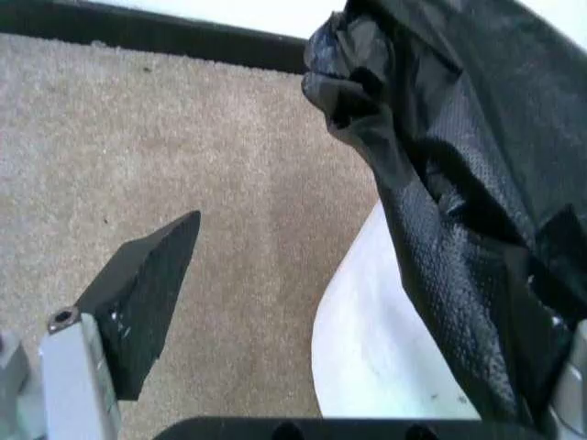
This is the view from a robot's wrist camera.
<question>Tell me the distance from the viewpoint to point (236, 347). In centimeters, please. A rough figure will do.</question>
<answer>35 centimeters, roughly.</answer>
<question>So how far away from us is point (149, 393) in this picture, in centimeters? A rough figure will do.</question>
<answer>Depth: 31 centimeters.</answer>
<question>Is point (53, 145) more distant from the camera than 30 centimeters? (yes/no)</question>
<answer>yes</answer>
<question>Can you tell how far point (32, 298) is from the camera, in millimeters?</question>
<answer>Looks like 312 millimeters.</answer>
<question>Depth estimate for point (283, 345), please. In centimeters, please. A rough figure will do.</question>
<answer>That's 36 centimeters.</answer>
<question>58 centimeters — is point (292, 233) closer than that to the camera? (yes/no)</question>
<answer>yes</answer>
